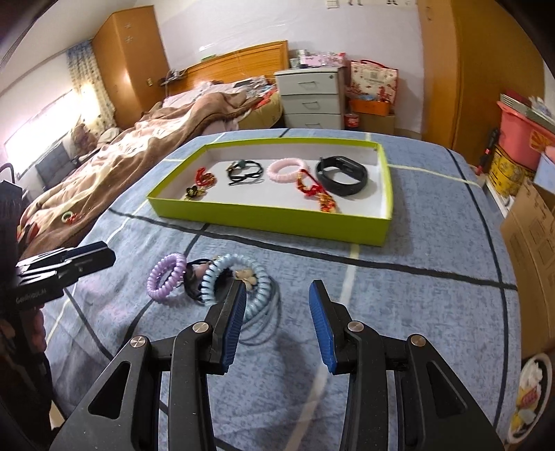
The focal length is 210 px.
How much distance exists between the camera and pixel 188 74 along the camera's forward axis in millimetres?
1614

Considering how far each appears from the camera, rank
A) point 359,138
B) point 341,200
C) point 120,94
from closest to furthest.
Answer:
1. point 341,200
2. point 359,138
3. point 120,94

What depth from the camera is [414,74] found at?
986 mm

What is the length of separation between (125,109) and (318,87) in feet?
7.048

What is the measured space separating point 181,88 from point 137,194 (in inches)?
86.14

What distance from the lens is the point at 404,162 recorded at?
0.252m

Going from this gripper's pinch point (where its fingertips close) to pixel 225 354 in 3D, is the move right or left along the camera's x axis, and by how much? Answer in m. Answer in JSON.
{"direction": "left", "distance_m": 0.019}

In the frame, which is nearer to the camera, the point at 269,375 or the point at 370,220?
the point at 269,375

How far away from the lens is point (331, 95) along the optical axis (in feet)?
3.463

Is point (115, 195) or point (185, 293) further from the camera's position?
point (115, 195)

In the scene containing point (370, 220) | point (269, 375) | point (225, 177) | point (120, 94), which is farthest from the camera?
point (120, 94)

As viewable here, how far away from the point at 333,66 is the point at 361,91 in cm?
27.0

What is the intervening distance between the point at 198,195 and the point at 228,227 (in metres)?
0.084

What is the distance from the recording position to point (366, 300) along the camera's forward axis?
139 millimetres

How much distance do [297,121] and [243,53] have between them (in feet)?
2.878

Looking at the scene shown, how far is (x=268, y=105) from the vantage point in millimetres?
1132

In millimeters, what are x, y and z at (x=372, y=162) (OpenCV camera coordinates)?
(129, -94, 254)

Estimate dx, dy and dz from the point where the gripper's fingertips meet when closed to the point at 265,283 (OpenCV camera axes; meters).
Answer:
(-0.009, 0.001, 0.026)

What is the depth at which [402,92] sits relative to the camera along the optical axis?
1143 mm

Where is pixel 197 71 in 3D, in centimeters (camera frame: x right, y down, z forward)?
(-77.2, -160.2, 155.8)

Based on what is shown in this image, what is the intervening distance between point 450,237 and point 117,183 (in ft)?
2.706

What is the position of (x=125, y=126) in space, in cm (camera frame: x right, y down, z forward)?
(-181.6, -129.0, 186.6)

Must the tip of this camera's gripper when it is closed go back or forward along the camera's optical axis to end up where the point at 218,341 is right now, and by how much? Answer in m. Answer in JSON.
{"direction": "back", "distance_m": 0.058}

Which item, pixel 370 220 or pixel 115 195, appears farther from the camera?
pixel 115 195

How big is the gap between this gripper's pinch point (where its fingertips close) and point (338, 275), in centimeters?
5.5

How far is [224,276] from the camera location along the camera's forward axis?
0.552 feet

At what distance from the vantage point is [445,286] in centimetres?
12.7
